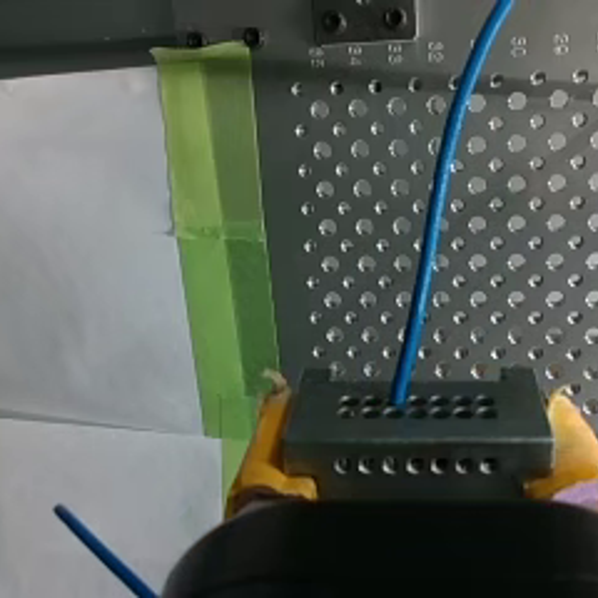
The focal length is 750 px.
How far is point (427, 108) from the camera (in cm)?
37.5
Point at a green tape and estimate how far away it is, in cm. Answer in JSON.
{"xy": [205, 75], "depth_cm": 38.6}
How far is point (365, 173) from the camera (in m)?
0.388
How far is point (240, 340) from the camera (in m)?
0.424
